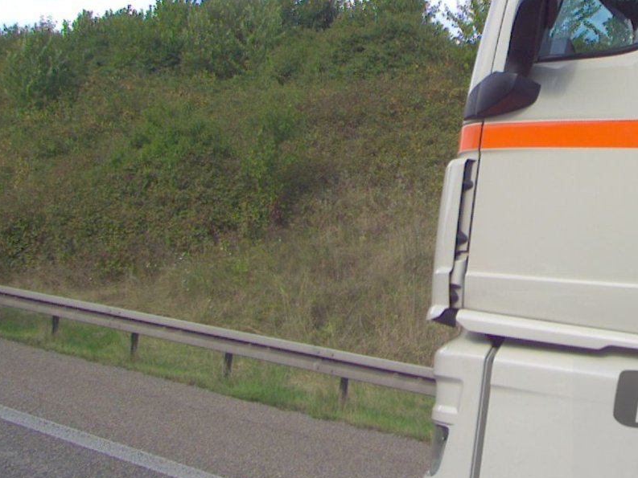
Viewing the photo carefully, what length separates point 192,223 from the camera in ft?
65.6

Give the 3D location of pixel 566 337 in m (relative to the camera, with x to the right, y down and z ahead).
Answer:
(0.74, 0.28, 2.29)

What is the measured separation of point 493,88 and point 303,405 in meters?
7.71

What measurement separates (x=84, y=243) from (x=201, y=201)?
2.88m

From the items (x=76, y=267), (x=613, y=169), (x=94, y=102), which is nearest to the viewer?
(x=613, y=169)

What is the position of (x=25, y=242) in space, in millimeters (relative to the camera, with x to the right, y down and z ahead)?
(-7103, 124, 20873)

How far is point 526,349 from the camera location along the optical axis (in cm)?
237

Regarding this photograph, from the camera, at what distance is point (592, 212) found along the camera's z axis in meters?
2.30

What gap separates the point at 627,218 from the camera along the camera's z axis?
223cm

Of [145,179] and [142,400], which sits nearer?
[142,400]

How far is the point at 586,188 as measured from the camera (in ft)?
7.61

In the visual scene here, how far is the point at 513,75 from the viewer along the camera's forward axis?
2.56 meters

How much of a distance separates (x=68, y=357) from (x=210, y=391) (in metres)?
2.48

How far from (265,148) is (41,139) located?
45.4 ft

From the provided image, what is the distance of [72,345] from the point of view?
13.9m

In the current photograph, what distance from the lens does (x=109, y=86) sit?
118ft

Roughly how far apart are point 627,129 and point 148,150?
2073 cm

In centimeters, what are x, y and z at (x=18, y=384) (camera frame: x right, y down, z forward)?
(-318, 153, 902)

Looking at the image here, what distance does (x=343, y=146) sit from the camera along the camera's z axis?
911 inches

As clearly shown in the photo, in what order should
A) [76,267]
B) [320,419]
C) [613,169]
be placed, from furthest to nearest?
[76,267]
[320,419]
[613,169]

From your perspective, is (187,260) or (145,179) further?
(145,179)

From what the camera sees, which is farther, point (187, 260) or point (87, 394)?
point (187, 260)

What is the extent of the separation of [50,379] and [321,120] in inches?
631
